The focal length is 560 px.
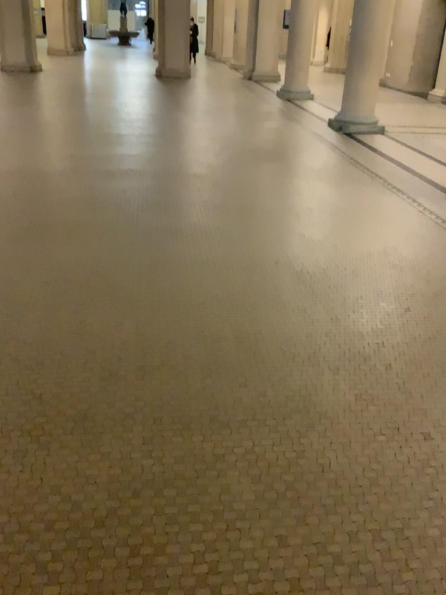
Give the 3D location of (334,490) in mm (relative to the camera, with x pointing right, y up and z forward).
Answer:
(401, -695, 2047)

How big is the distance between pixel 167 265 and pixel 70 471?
1.99m

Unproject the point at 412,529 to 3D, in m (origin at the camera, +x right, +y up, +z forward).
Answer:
(0.64, -0.78, 1.90)

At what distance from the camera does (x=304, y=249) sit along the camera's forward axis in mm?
4242

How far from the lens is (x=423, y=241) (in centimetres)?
451

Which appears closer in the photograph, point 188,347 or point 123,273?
point 188,347

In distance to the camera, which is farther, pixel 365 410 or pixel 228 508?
pixel 365 410

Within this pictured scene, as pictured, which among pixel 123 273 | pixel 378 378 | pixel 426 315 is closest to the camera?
pixel 378 378

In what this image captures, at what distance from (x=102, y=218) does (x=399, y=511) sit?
135 inches

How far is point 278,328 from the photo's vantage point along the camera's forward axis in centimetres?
312

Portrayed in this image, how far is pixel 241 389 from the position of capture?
102 inches

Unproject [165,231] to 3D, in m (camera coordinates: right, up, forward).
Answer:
(-0.46, 0.53, 4.45)

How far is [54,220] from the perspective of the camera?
453cm

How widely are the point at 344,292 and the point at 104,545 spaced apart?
2289 mm

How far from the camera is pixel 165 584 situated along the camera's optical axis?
1.67 metres

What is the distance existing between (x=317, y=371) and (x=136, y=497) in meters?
1.15

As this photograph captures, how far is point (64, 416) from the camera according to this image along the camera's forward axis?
236cm

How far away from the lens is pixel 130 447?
2.21 m

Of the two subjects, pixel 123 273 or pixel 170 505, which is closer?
pixel 170 505

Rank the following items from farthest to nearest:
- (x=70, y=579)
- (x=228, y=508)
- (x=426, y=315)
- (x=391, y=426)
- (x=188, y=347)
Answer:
(x=426, y=315) > (x=188, y=347) > (x=391, y=426) > (x=228, y=508) > (x=70, y=579)

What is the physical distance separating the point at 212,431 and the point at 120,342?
0.84 m

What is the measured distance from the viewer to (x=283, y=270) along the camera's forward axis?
3870 mm

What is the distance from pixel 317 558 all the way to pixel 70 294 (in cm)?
218
